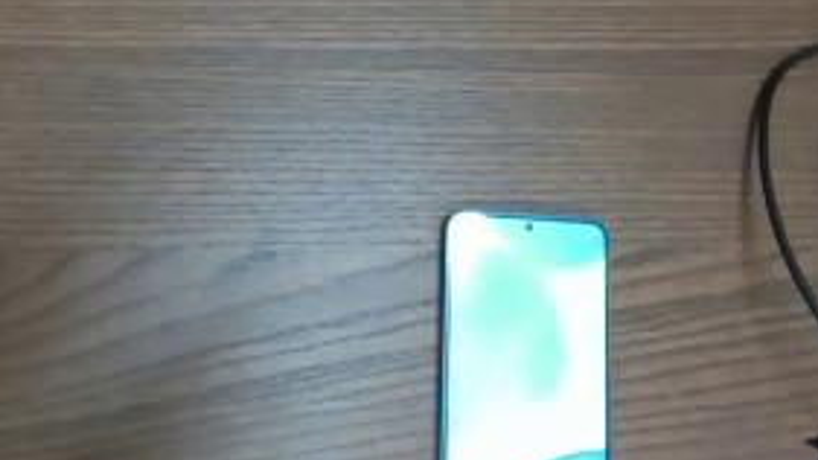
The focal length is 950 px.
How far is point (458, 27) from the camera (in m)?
0.44
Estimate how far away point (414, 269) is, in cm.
42.3
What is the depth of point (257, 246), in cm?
41.6
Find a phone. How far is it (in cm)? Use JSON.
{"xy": [525, 455], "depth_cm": 40.8}
